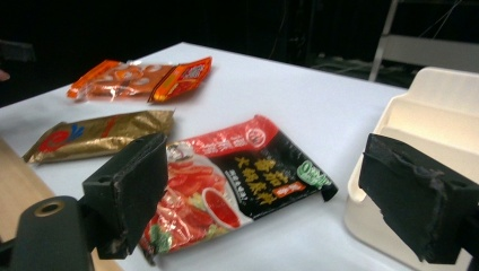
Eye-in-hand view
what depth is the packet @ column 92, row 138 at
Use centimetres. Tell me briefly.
Looking through the camera, the packet @ column 92, row 138 is about 33.5 cm away.
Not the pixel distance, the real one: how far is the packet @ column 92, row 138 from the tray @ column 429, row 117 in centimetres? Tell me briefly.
Going straight from the packet @ column 92, row 138 to the tray @ column 429, row 117 covers 43.7 cm.
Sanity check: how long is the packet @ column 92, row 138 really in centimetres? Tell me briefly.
The overall length of the packet @ column 92, row 138 works out to 19.2 cm.
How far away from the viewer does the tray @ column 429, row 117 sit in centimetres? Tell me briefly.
The range from the camera to the tray @ column 429, row 117 is 29.8 cm.
